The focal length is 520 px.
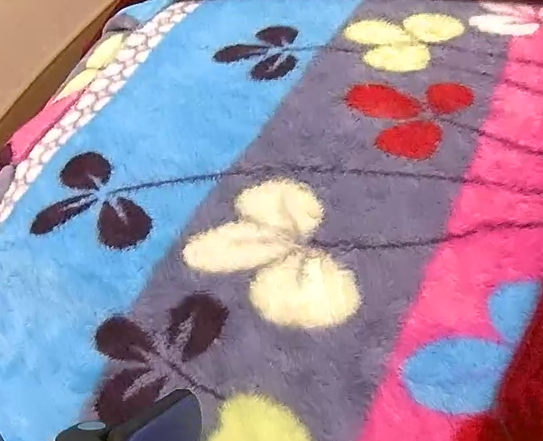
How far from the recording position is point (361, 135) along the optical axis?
238mm

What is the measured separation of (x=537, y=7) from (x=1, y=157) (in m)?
0.357

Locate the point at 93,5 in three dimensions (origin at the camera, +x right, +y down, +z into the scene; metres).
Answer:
(-0.499, -0.582, 1.270)

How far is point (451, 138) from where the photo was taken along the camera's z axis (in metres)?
0.228

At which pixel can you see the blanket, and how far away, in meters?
(257, 196), 0.226 meters

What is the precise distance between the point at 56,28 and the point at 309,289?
125.6cm

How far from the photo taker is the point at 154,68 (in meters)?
0.306

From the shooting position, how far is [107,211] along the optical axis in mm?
239

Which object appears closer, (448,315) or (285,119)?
(448,315)

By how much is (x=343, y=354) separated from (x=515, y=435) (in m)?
0.067

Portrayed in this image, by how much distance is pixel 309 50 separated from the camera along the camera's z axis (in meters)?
0.287

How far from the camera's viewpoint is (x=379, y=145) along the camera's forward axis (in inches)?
9.13

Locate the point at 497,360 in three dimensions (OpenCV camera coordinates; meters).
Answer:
(0.078, 0.049, 0.164)

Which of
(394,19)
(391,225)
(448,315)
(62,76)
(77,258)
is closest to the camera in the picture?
(448,315)

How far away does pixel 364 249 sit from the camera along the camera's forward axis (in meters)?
0.201

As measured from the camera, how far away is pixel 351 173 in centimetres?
22.5

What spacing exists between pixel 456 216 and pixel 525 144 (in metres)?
0.057

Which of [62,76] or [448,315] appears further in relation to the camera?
[62,76]
